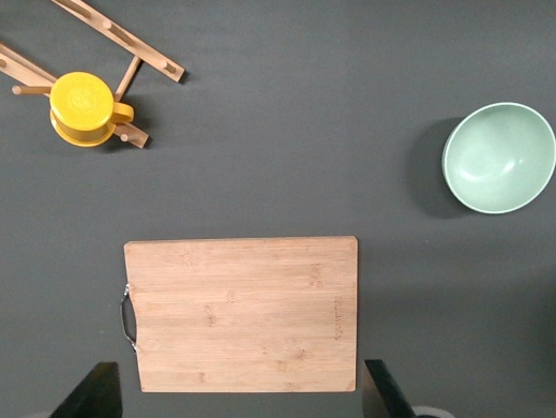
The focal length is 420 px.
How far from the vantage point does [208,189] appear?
22.92 inches

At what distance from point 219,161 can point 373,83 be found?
0.754 feet

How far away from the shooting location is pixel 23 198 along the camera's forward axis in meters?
0.591

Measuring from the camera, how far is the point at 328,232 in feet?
1.930

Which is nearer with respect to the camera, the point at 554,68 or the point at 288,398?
the point at 554,68

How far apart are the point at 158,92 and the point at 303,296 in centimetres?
34.6

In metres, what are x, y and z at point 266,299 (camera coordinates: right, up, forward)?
(-0.017, -0.131, 0.595)

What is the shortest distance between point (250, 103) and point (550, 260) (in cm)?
47.4

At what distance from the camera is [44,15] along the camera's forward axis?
1.798ft

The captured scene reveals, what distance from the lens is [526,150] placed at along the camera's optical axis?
53.9 centimetres

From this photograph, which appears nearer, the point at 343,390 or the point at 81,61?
the point at 81,61

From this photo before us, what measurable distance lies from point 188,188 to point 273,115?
6.11 inches

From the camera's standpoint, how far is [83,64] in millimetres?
557

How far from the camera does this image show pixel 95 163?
580mm

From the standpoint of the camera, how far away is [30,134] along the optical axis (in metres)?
0.576

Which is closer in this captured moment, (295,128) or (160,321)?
(295,128)

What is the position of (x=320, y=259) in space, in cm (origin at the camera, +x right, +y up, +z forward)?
(6.0, -7.2, 58.2)

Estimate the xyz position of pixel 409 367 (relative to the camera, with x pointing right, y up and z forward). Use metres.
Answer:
(0.199, -0.239, 0.618)

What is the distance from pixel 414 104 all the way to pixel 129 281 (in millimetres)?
467

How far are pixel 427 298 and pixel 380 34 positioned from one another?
0.367 metres

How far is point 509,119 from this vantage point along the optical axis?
53.1 cm
